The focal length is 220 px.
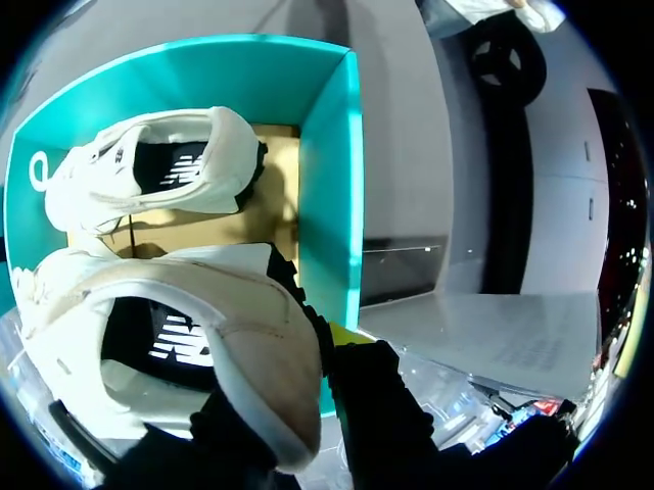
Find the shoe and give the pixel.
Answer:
[195, 327]

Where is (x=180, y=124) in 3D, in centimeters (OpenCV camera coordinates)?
(-11.4, -9.8, 12.9)

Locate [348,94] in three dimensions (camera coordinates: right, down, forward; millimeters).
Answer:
(18, -95, 112)

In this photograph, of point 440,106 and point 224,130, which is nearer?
point 224,130

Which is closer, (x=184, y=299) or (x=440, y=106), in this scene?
(x=184, y=299)

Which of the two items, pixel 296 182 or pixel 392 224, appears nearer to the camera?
pixel 296 182

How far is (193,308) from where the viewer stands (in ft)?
0.211

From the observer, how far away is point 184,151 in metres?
0.161

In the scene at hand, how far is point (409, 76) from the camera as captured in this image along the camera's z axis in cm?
26.8

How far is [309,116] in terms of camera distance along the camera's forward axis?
0.193 metres

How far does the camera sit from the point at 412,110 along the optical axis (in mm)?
280

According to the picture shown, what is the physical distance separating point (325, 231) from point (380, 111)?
224mm

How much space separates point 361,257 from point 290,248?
13.8 centimetres

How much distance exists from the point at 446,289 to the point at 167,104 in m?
0.510

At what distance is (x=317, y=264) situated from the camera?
191mm

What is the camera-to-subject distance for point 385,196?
290 millimetres

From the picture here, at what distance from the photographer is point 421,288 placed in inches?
13.58

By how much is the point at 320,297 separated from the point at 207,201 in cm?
12.8
